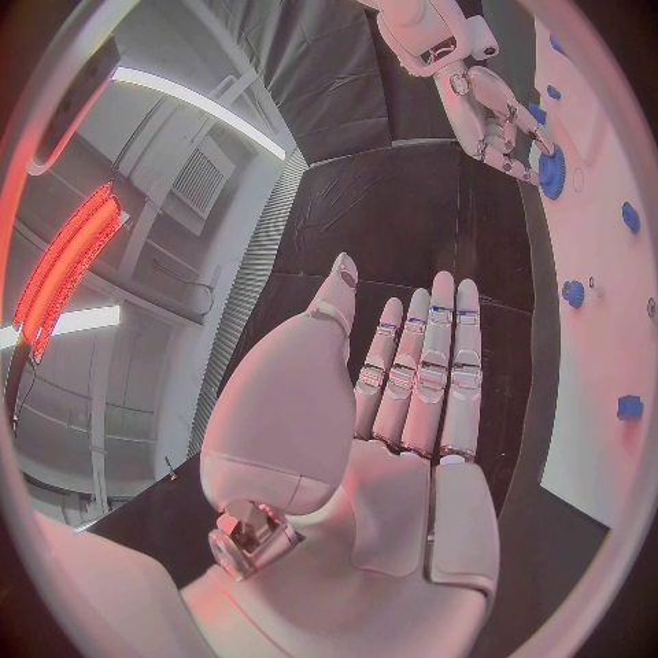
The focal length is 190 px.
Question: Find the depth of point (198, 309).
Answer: Looks like 56.0 inches.

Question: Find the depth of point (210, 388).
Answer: Looks like 47.0 inches.

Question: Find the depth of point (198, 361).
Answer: Looks like 51.5 inches.

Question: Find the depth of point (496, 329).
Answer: Looks like 19.7 inches.

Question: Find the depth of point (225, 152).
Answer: Looks like 57.0 inches.

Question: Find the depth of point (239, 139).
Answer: Looks like 59.3 inches.

